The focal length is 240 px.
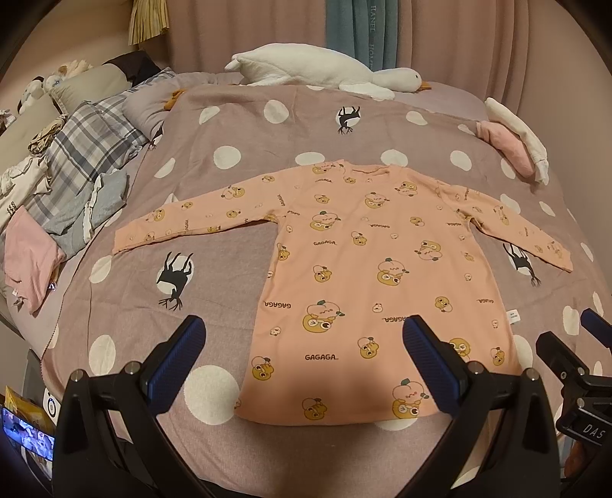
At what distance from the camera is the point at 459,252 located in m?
0.305

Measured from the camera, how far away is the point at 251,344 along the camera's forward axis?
0.228 meters

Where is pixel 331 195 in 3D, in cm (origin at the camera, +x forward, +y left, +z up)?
(39.7, -4.3, 9.7)

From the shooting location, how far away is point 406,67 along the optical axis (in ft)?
2.829

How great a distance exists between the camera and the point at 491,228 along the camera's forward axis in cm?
32.4

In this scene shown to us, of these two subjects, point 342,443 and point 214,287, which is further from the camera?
point 214,287

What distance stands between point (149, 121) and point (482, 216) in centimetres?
98.5

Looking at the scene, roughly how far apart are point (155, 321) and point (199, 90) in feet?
1.909

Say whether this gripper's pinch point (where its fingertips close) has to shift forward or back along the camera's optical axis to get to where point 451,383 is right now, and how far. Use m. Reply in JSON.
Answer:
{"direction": "back", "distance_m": 0.071}

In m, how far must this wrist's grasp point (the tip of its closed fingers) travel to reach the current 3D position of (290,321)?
0.128

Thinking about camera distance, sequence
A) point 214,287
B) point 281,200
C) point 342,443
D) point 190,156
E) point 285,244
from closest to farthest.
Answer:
point 342,443
point 214,287
point 285,244
point 281,200
point 190,156

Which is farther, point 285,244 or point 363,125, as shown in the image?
point 363,125

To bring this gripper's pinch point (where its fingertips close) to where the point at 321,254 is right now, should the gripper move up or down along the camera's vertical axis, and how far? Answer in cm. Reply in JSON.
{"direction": "up", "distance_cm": 3.1}

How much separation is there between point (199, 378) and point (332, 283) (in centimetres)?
19.0

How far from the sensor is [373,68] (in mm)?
914

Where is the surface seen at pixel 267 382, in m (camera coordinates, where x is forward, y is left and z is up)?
(0.202, 0.037, -0.127)

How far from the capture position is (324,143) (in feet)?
1.678

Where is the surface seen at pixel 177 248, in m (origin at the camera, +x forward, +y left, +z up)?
(0.332, 0.203, 0.006)

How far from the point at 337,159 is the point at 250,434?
19.79 inches

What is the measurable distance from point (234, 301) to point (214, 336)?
5.0 centimetres

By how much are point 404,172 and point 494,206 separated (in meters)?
0.209

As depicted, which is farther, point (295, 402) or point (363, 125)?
point (363, 125)

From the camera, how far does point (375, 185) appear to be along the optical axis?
1.358ft

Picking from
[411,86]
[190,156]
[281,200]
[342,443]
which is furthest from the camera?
[411,86]

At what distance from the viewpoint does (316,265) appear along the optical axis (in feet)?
0.983

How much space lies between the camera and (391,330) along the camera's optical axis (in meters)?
0.239

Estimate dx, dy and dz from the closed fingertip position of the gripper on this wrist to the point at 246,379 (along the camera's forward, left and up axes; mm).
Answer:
(71, 59, -90)
